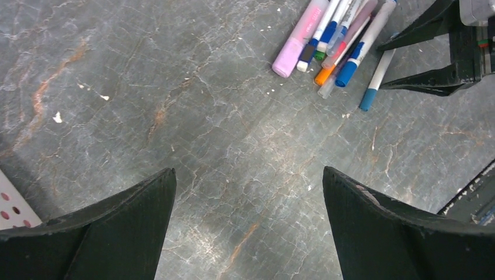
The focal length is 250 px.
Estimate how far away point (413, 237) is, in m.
0.066
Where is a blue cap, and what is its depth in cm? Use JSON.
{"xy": [349, 68], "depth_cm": 31.3}
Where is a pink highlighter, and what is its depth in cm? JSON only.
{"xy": [286, 61], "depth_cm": 29.3}
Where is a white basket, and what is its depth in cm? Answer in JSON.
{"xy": [17, 215], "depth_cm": 21.6}
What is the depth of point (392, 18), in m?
0.358
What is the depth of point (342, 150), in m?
0.336
